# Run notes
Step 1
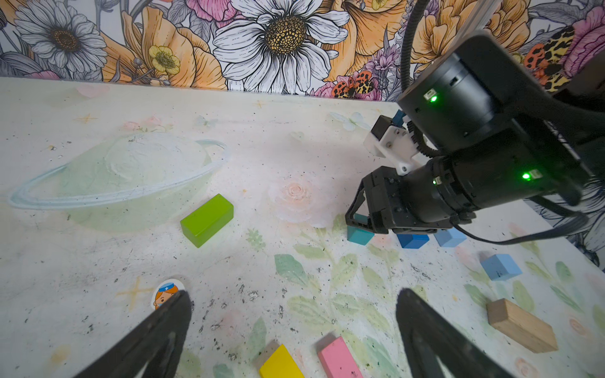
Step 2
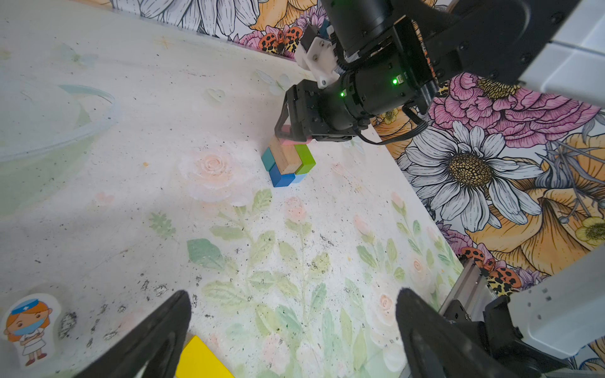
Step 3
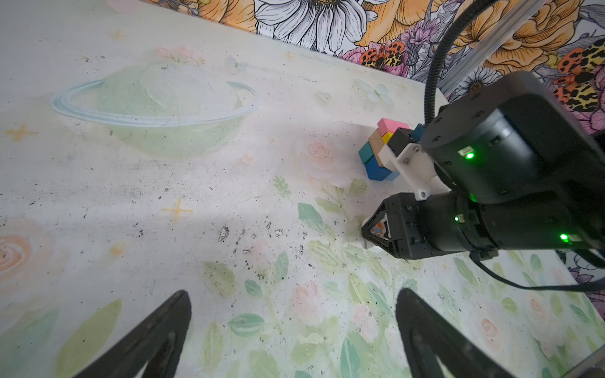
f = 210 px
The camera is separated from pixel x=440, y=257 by 0.360 metres.
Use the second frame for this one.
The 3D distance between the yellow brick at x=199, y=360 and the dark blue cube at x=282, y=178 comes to 0.236 metres.
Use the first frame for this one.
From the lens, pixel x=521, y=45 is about 0.556 metres away.
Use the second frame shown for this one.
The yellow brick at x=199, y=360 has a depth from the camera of 0.207 metres.
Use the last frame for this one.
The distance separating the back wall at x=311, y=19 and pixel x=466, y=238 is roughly 0.573 metres.
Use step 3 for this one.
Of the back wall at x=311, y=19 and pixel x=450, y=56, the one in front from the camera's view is the back wall at x=311, y=19.
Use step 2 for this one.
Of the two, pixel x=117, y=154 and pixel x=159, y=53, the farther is pixel x=159, y=53.
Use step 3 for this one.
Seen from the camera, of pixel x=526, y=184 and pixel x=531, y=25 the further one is pixel x=531, y=25.
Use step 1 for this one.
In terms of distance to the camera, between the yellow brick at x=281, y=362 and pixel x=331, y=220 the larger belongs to pixel x=331, y=220.
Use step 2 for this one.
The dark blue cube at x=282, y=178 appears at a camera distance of 0.357 metres.
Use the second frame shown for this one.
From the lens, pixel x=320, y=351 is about 0.281 metres away.
